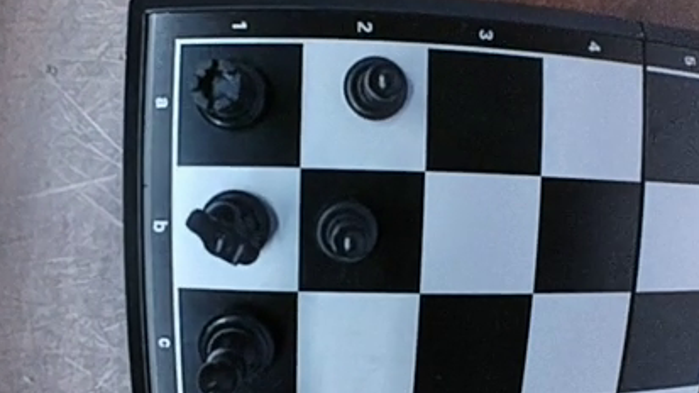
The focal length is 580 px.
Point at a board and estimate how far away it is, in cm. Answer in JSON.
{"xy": [550, 348], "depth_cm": 14.9}
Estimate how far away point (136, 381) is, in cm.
15.2
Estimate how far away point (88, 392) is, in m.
0.169
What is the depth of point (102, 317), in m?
0.165
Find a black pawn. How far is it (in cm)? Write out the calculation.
Pixel: (376, 87)
Edges: (346, 88), (407, 88)
Span in the image = 407 - 346 = 61 px
True span ~ 1.5 cm
Distance = focal length * true span / span in the image = 580 * 1.5 / 61 = 14.3 cm
